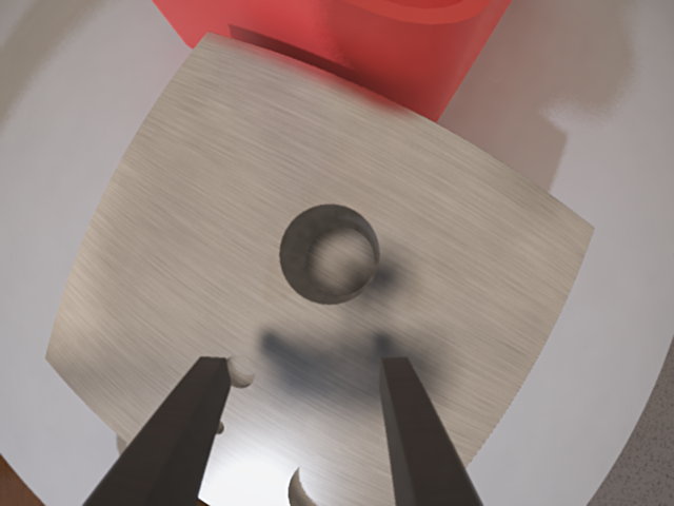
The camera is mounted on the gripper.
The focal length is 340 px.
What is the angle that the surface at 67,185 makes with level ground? 0 degrees
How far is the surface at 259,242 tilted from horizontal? 0 degrees
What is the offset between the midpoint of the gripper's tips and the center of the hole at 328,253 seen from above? 35 mm
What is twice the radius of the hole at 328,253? 35 mm
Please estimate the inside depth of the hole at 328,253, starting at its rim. 55 mm
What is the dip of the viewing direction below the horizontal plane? 84 degrees
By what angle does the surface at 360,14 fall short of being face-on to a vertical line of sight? 89 degrees
